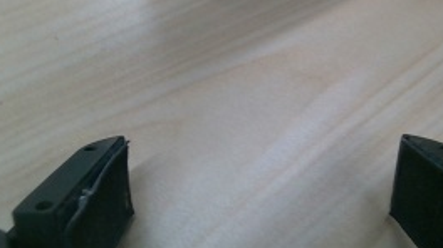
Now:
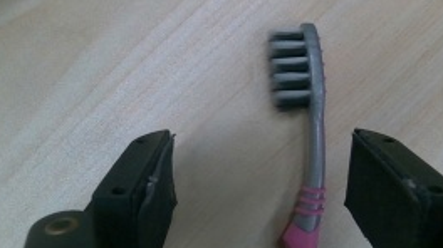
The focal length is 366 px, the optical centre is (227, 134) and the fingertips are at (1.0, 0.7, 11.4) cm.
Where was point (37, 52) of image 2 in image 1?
[276, 90]
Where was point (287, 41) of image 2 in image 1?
out of view
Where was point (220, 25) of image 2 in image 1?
out of view
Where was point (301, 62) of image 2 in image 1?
out of view
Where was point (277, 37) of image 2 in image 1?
out of view
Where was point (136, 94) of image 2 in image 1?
[376, 141]
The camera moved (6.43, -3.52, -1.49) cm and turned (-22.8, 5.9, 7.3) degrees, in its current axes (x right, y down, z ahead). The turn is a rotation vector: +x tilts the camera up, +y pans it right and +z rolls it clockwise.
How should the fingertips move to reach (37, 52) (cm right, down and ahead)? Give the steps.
Same point in image 1: (276, 90)
Lens distortion: small
Corrected for the turn = (276, 90) rotated by (22.8, -5.9, -7.3) degrees = (225, -78)
Shift in x = 225 - 37 = 188 px
Pixels from centre = 225 - 227 = -2 px
Depth = (focal length * move right - pixels from centre * move ahead) / shift = (366 * 6.43 - (-2) * (-1.49)) / 188 = (2353.38 - 2.98) / 188 = 2350.4 / 188 = 12.5 cm
Right of the camera = (x - centre x) * depth / focal length = (37 - 227) * 12.5 / 366 = -6.5 cm
Down from the camera = (y - centre y) * depth / focal length = (52 - 134) * 12.5 / 366 = -2.8 cm
Offset = (right, down, depth) - fingertips = (-6.5, -2.8, 12.5) - (1.0, 0.7, 11.4) = (-7.5, -3.5, 1.1) cm
Between the fingers? no
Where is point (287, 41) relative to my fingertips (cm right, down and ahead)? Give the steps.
Same point in image 1: out of view, so can't triangulate
Depth by eye ~ 12.6 cm
Right of the camera = (x - centre x) * depth / focal length = (287 - 227) * 12.6 / 366 = 2.1 cm
Down from the camera = (y - centre y) * depth / focal length = (41 - 134) * 12.6 / 366 = -3.2 cm
Offset = (right, down, depth) - fingertips = (2.1, -3.2, 12.6) - (1.0, 0.7, 11.4) = (1.1, -3.9, 1.2) cm
Between the fingers? no
